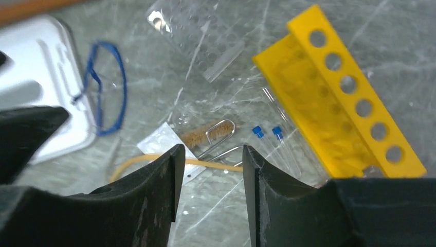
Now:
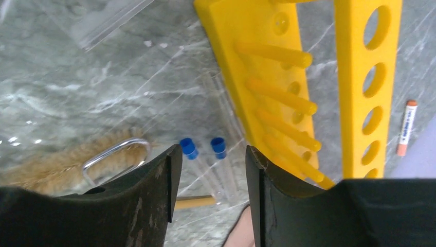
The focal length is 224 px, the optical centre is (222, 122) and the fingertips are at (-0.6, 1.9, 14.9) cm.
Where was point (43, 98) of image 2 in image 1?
[194, 106]
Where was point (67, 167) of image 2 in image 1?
[200, 134]
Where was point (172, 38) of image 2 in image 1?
[243, 75]
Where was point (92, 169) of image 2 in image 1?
[210, 135]
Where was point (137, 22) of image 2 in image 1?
[227, 71]
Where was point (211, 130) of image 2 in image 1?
[272, 123]
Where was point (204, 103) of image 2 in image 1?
[265, 105]
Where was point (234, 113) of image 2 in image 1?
[284, 111]
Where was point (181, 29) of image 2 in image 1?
[247, 70]
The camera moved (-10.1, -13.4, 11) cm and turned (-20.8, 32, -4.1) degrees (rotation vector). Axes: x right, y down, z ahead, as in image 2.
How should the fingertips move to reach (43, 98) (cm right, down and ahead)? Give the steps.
Same point in image 1: (194, 106)
Lens distortion: small
Without the rotation = (194, 106) rotated by (20.8, -32, 4.1) degrees = (29, -12)
Shift in y = -12 - 98 = -110 px
Pixels from centre = -12 - 122 = -134 px
Depth = (focal length * move down - pixels from centre * move ahead) / shift = (224 * (-13.4) - (-134) * 11) / (-110) = (-3001.6 - (-1474)) / (-110) = -1527.6 / (-110) = 13.9 cm
Right of the camera = (x - centre x) * depth / focal length = (43 - 222) * 13.9 / 224 = -11.1 cm
Down from the camera = (y - centre y) * depth / focal length = (98 - 122) * 13.9 / 224 = -1.5 cm
Offset = (right, down, depth) - fingertips = (-11.1, -1.5, 13.9) - (-0.6, 1.9, 14.9) = (-10.5, -3.4, -1.0) cm
Between the fingers? no
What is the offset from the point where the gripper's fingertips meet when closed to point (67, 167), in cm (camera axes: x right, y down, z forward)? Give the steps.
Same point in image 1: (200, 134)
Lens distortion: small
Without the rotation = (200, 134) rotated by (20.8, -32, 4.1) degrees = (44, 32)
Shift in y = 32 - 167 = -135 px
Pixels from centre = 32 - 122 = -90 px
Depth = (focal length * move down - pixels from centre * move ahead) / shift = (224 * (-13.4) - (-90) * 11) / (-135) = (-3001.6 - (-990)) / (-135) = -2011.6 / (-135) = 14.9 cm
Right of the camera = (x - centre x) * depth / focal length = (67 - 222) * 14.9 / 224 = -10.3 cm
Down from the camera = (y - centre y) * depth / focal length = (167 - 122) * 14.9 / 224 = 3.0 cm
Offset = (right, down, depth) - fingertips = (-10.3, 3.0, 14.9) - (-0.6, 1.9, 14.9) = (-9.7, 1.1, 0.0) cm
Between the fingers? no
